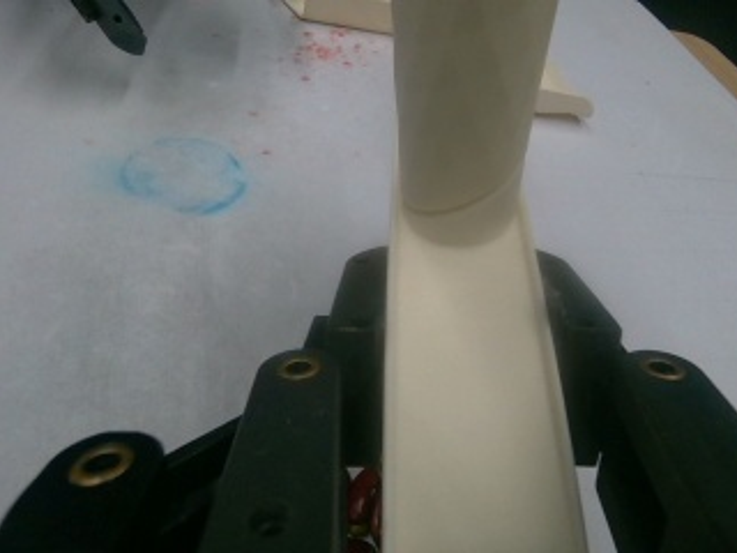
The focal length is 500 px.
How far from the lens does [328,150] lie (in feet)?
0.77

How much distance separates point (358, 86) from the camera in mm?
277

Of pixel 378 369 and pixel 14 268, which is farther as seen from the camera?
pixel 14 268

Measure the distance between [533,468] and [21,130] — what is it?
9.13 inches

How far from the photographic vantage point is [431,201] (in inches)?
3.86

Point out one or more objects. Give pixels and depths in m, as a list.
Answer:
- cream scraper (475,346): 0.082 m

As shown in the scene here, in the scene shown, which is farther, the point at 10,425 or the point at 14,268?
the point at 14,268

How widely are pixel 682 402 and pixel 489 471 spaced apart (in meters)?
0.03

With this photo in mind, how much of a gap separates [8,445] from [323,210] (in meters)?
0.13

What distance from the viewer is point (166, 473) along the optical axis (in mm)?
63

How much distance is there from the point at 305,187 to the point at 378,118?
69mm

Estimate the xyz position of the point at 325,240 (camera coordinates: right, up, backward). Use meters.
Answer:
(-0.016, 0.014, -0.200)

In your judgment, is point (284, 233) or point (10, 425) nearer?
point (10, 425)

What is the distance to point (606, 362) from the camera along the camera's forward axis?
75 millimetres

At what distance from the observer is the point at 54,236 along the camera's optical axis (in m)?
0.18

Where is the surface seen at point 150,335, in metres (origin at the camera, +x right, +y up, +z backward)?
(-0.067, -0.018, -0.162)

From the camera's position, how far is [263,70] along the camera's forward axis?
10.62 inches

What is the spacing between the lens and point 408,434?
0.07m
